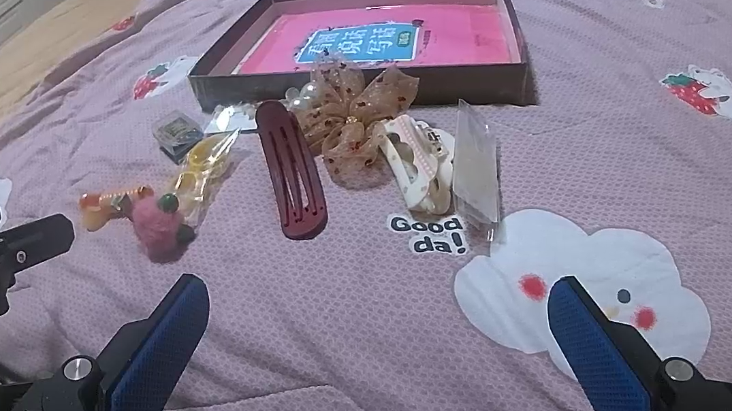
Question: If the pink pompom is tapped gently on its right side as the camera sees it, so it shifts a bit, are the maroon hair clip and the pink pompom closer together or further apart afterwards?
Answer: further apart

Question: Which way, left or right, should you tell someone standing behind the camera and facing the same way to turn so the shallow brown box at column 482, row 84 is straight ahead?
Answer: right

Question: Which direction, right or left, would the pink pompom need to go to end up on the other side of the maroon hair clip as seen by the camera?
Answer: right

